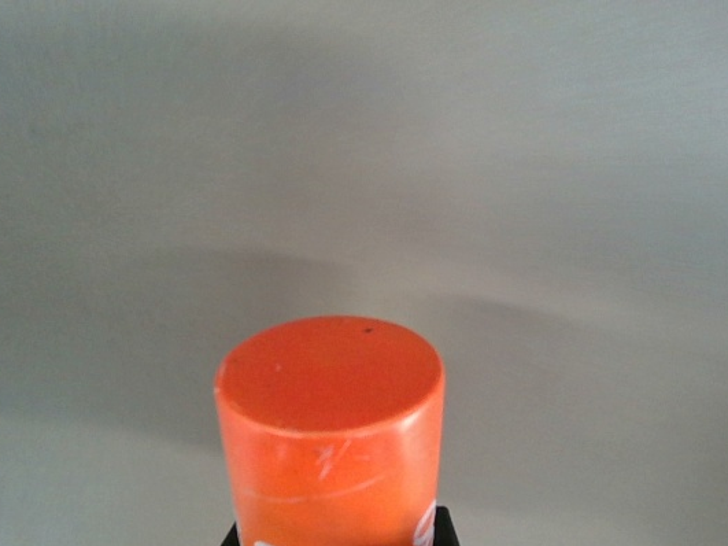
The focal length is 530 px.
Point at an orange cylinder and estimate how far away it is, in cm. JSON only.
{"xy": [329, 404], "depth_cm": 10.0}
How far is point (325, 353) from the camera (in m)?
0.12
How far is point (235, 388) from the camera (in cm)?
10.3
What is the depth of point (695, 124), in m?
0.15
